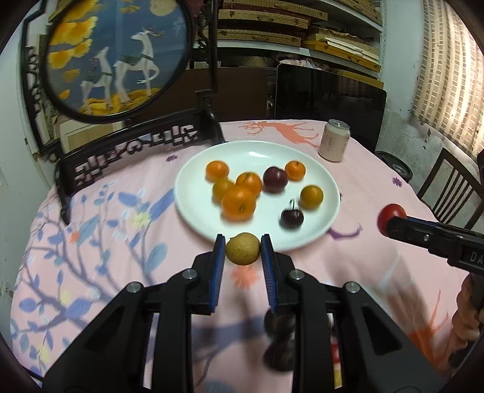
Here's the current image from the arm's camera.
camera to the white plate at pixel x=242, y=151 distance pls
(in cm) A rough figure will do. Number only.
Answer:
37
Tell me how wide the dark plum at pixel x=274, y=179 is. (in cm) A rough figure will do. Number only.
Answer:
4
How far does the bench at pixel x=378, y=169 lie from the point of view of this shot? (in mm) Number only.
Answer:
386
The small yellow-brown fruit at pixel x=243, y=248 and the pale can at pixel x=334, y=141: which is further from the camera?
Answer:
pale can
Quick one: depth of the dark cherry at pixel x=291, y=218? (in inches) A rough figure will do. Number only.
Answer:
9
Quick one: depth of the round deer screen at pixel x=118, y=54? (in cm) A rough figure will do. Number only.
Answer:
20
